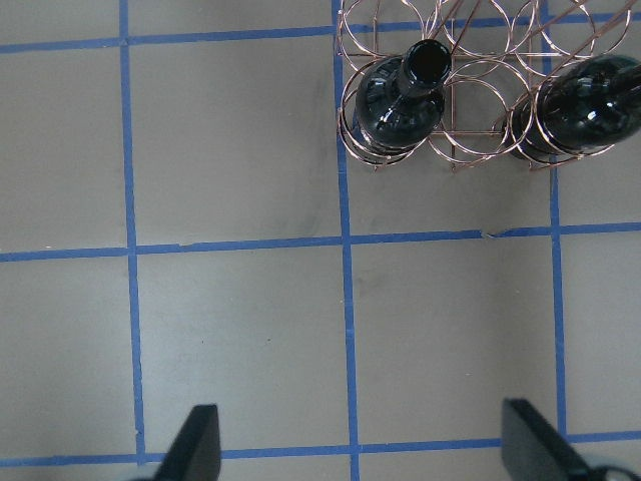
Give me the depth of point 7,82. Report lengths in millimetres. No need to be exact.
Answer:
524mm
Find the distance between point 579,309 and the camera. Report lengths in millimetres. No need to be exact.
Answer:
524mm
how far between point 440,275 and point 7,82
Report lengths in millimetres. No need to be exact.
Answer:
539mm
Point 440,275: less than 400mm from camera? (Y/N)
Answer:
N
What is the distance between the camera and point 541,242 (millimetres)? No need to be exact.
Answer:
523mm
